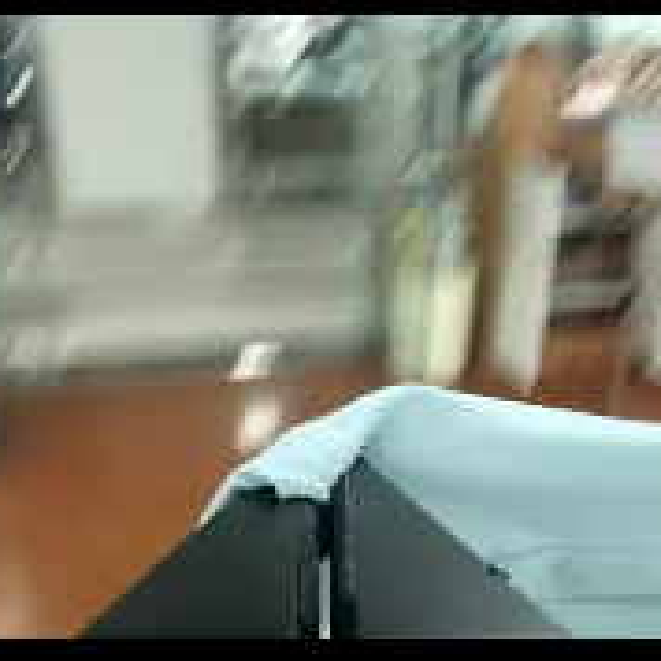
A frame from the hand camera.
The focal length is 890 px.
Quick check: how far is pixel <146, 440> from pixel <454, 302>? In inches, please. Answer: Around 22.1 inches, point to point.
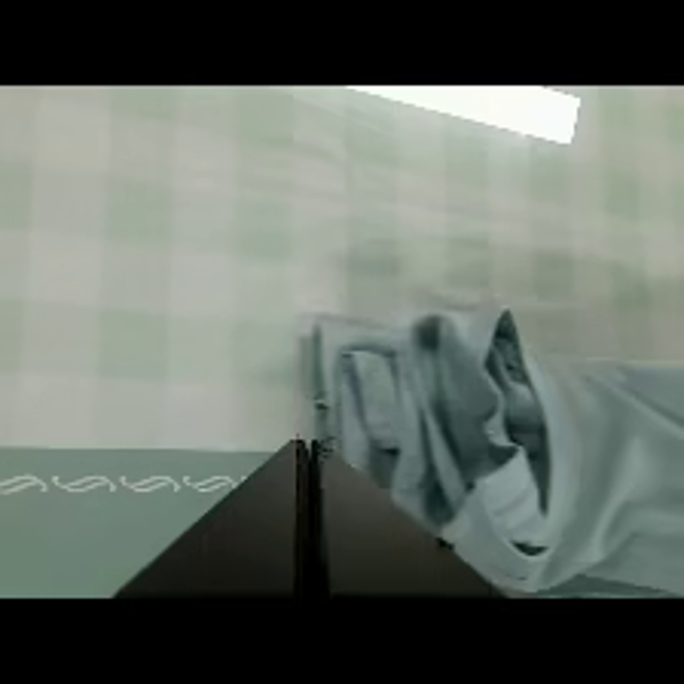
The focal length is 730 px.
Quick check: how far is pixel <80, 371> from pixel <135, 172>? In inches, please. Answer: Around 4.8 inches, point to point.
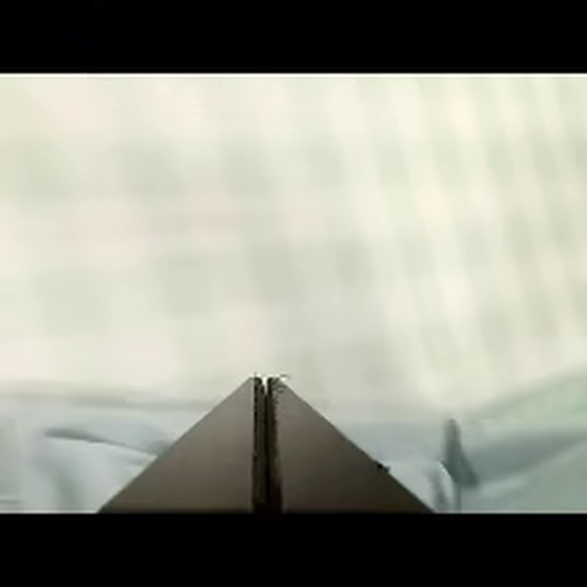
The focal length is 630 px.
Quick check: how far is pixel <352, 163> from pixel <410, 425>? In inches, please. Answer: Around 8.6 inches, point to point.
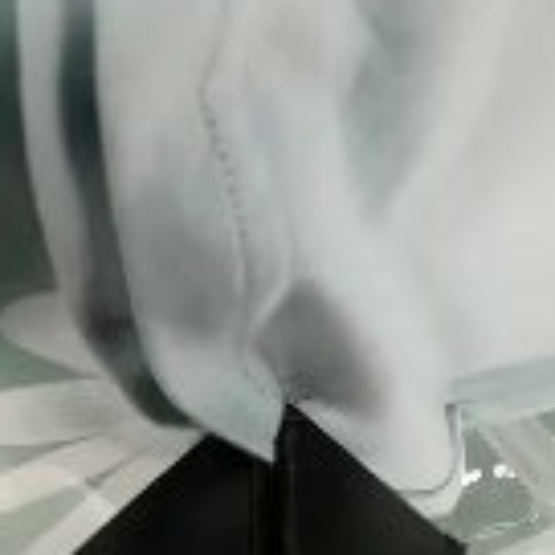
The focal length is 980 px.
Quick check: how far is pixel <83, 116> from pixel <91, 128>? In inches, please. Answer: Around 0.1 inches, point to point.
